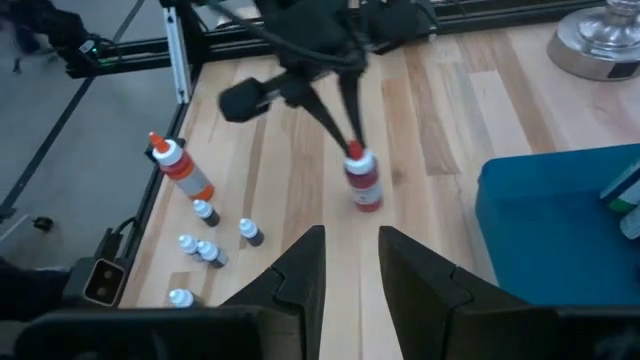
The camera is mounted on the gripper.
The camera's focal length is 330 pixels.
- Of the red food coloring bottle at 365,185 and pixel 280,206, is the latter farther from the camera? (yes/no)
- yes
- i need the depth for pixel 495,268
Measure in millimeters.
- 324 millimeters
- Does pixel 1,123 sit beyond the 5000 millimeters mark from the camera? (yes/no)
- no
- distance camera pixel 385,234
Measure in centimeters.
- 9.8 centimeters
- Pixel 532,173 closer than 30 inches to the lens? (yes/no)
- yes
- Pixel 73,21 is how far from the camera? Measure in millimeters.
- 580 millimeters
